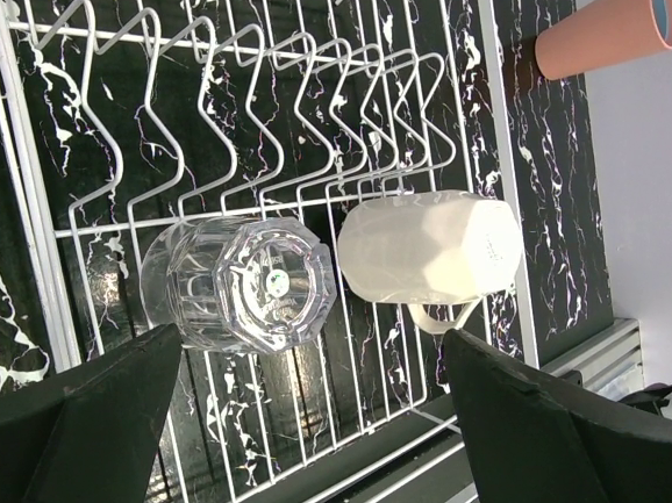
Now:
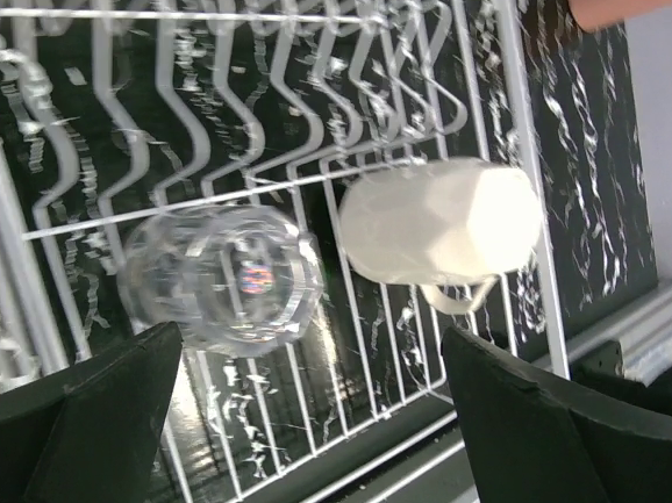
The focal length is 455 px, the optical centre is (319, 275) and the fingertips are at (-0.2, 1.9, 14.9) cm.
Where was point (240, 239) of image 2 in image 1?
[266, 246]
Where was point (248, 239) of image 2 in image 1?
[272, 247]
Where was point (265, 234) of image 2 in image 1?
[288, 242]
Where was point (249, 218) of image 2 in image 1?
[275, 228]
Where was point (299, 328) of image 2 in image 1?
[312, 330]
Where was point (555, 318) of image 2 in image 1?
[531, 343]
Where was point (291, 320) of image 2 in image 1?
[303, 323]
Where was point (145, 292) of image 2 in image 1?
[170, 291]
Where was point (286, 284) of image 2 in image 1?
[302, 289]
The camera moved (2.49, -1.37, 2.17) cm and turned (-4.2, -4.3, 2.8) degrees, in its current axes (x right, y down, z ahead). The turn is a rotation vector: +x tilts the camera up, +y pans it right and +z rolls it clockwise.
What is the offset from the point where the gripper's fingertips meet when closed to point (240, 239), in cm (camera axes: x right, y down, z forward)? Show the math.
Same point in image 1: (266, 246)
Lens distortion: small
Corrected for the turn = (266, 246) rotated by (4.2, 4.3, -2.8) degrees = (298, 214)
Shift in x = 298 - 240 = 58 px
Pixels from centre = 298 - 319 = -21 px
Depth = (focal length * move right - pixels from centre * move ahead) / shift = (455 * 2.49 - (-21) * 2.17) / 58 = (1132.95 - (-45.57)) / 58 = 1178.52 / 58 = 20.3 cm
Right of the camera = (x - centre x) * depth / focal length = (240 - 319) * 20.3 / 455 = -3.5 cm
Down from the camera = (y - centre y) * depth / focal length = (239 - 275) * 20.3 / 455 = -1.6 cm
From the fingertips = (right, down, depth) - fingertips = (-3.5, -1.6, 20.3) - (-0.2, 1.9, 14.9) = (-3.3, -3.5, 5.4) cm
Between the fingers? no
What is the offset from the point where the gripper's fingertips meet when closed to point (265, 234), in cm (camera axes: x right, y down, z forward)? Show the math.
Same point in image 1: (288, 242)
Lens distortion: small
Corrected for the turn = (288, 242) rotated by (4.2, 4.3, -2.8) degrees = (320, 209)
Shift in x = 320 - 265 = 55 px
Pixels from centre = 320 - 319 = 1 px
Depth = (focal length * move right - pixels from centre * move ahead) / shift = (455 * 2.49 - 1 * 2.17) / 55 = (1132.95 - 2.17) / 55 = 1130.78 / 55 = 20.6 cm
Right of the camera = (x - centre x) * depth / focal length = (265 - 319) * 20.6 / 455 = -2.4 cm
Down from the camera = (y - centre y) * depth / focal length = (234 - 275) * 20.6 / 455 = -1.9 cm
From the fingertips = (right, down, depth) - fingertips = (-2.4, -1.9, 20.6) - (-0.2, 1.9, 14.9) = (-2.2, -3.8, 5.7) cm
Between the fingers? no
